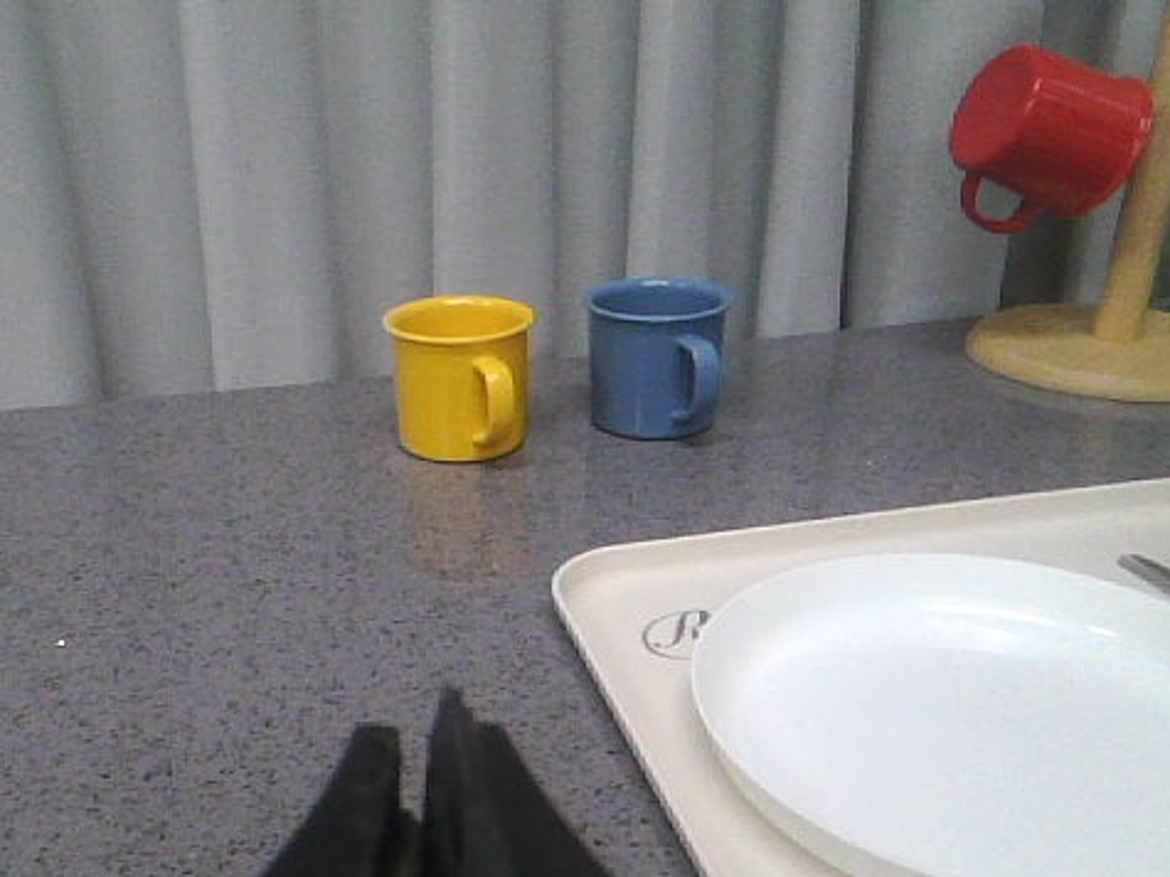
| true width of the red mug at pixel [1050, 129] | 9.4 centimeters |
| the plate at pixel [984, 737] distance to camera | 38.4 centimeters |
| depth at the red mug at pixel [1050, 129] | 61.6 centimeters |
